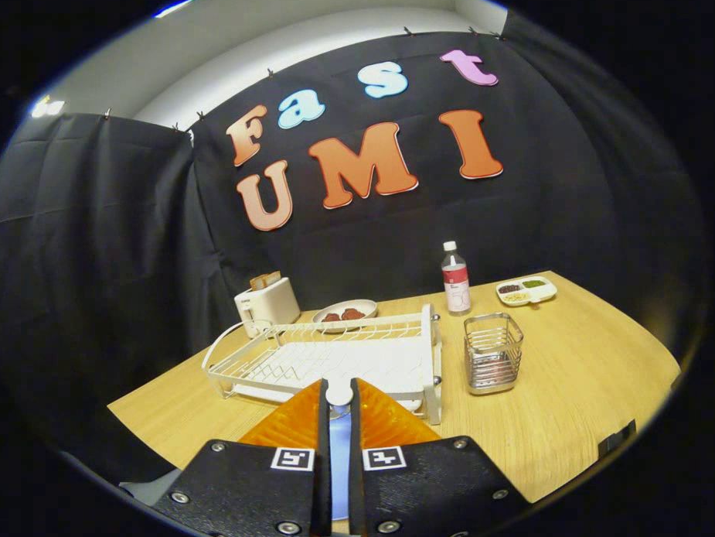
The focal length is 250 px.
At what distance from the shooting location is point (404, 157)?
788 millimetres

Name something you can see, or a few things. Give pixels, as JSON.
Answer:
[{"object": "pale wall", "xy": [299, 42]}, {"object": "wooden tabletop", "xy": [577, 391]}, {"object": "pale plate", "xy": [339, 453]}]

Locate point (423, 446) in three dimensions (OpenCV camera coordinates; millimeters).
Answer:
(25, 69, 64)

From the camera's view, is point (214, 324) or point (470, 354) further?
point (214, 324)

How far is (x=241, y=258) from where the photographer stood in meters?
1.070

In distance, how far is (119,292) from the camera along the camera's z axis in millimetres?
651

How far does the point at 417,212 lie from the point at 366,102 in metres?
0.535

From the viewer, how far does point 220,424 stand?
11.68 inches

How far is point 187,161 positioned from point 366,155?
94.1 centimetres

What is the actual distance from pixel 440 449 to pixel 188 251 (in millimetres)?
1222

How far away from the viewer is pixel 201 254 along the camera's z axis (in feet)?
3.344

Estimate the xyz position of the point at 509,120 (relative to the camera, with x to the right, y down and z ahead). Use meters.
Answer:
(0.568, -0.618, 0.631)

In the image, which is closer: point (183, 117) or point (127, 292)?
point (127, 292)

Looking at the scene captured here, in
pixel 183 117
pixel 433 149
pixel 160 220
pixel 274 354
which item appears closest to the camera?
pixel 274 354

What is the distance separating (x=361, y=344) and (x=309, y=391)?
1.337 feet

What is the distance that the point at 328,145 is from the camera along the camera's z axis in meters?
0.849

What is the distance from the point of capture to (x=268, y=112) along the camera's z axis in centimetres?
87.4

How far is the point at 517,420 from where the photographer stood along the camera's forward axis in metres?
0.202
